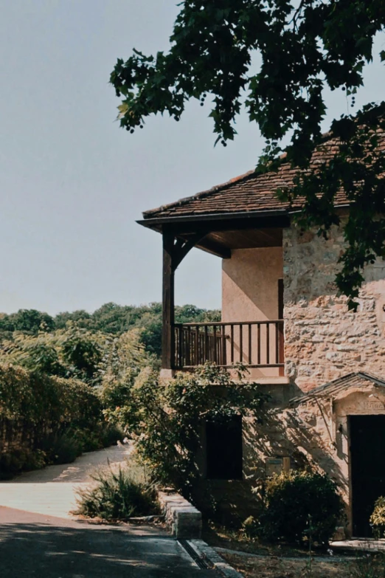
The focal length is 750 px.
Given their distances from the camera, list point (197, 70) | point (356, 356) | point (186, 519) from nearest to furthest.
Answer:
point (197, 70)
point (186, 519)
point (356, 356)

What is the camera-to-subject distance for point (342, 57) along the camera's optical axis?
9078mm

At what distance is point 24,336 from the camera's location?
87.9 ft

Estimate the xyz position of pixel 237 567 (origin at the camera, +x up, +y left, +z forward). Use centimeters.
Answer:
(-358, -58, 963)

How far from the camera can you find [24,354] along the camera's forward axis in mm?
24297

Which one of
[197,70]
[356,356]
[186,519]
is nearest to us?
[197,70]

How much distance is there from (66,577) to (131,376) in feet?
21.8

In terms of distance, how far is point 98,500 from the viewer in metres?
12.2

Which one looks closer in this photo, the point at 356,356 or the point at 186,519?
the point at 186,519

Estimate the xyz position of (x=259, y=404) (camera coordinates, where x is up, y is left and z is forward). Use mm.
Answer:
(-2151, -1248, 13977)

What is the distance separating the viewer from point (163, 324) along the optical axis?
14812 millimetres

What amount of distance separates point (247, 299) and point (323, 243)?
3776 mm

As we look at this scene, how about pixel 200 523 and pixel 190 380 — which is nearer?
pixel 200 523

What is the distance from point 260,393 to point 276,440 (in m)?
0.93

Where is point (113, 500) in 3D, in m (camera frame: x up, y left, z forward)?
(-3.41, 1.27, 12.09)

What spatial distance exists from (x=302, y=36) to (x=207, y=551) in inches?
261

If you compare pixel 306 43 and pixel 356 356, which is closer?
pixel 306 43

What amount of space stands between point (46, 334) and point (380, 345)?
50.4ft

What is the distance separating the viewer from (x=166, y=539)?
10.4 m

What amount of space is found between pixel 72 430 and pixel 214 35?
15838 millimetres

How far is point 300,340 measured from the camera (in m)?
14.4

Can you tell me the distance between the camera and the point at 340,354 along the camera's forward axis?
1410cm

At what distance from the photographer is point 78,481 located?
16.3 metres
